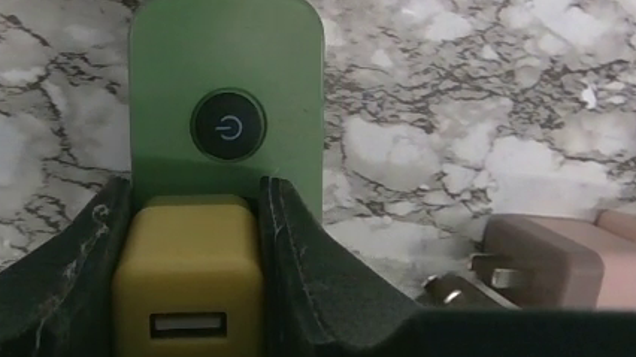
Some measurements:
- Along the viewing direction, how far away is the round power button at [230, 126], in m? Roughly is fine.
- About 0.15 metres from the camera.
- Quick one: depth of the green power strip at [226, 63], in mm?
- Its depth is about 146 millimetres.
